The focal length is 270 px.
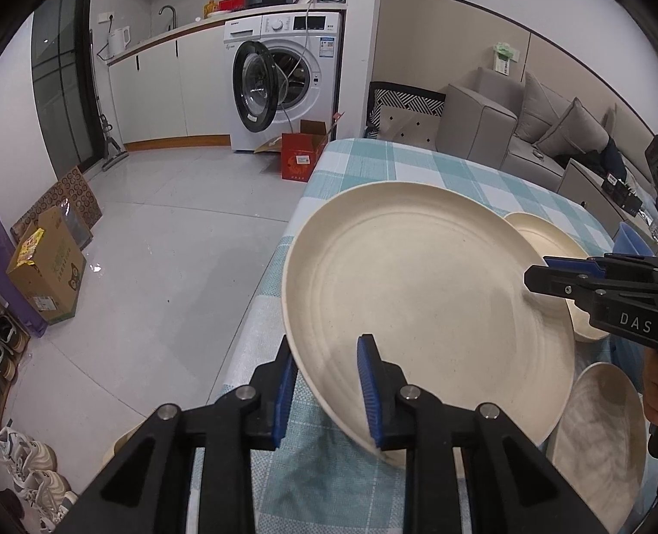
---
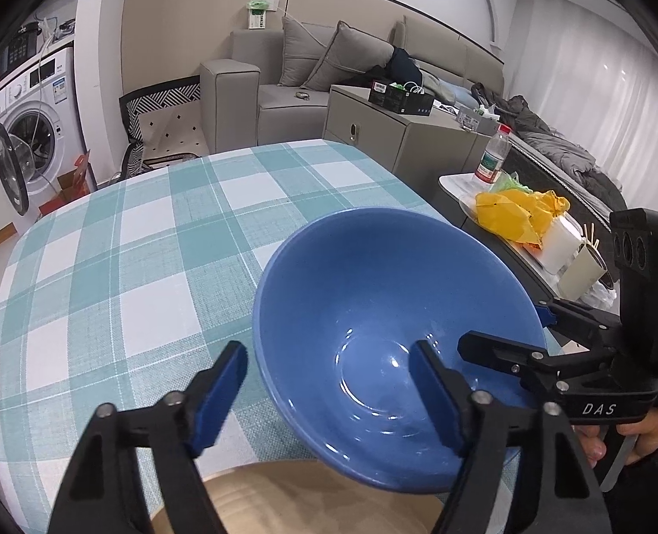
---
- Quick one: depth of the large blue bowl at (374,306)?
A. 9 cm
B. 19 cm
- B.
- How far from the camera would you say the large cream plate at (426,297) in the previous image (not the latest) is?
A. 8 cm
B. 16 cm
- B.
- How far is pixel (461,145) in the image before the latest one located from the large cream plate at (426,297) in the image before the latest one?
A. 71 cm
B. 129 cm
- B.
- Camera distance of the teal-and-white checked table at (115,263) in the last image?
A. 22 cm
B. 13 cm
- A.
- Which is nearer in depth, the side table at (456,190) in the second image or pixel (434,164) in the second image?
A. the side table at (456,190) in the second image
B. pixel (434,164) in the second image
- A.
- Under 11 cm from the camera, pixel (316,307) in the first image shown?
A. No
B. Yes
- A.
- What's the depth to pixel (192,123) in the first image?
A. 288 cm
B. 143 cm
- B.
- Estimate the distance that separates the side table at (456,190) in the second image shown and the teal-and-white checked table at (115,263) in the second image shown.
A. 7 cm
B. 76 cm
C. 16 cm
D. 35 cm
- B.
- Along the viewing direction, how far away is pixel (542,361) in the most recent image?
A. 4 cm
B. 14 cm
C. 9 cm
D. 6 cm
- C.
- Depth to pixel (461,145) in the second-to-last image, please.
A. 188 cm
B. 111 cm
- B.
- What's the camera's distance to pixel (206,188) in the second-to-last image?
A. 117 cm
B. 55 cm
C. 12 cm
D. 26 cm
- A.
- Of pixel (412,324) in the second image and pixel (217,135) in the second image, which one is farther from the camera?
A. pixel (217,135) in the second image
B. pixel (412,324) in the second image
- A.
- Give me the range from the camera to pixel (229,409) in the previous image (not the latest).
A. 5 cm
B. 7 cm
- B.
